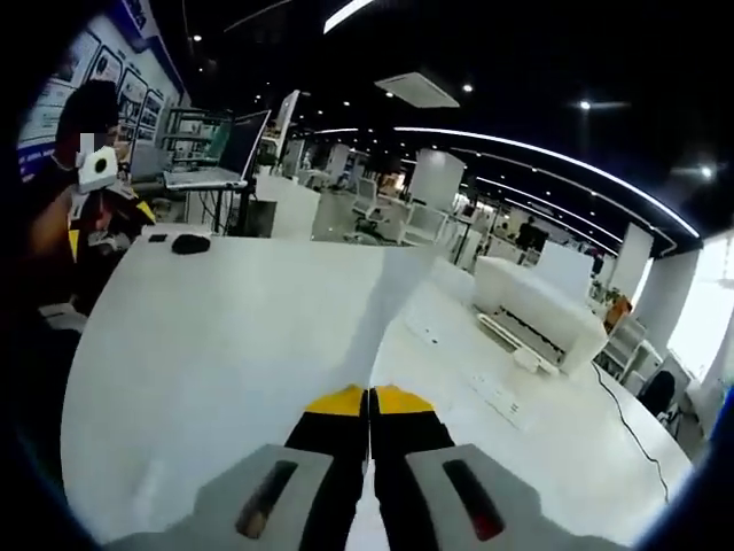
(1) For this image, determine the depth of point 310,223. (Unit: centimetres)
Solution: Looks like 214.9 centimetres.
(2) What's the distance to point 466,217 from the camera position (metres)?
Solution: That's 3.269 metres.
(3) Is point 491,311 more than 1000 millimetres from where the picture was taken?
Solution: No.
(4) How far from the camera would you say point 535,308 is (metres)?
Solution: About 0.508 metres.
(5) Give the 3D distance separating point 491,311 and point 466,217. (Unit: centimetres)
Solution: Best guess: 301.8 centimetres.
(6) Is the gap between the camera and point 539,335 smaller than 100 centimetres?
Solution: Yes.
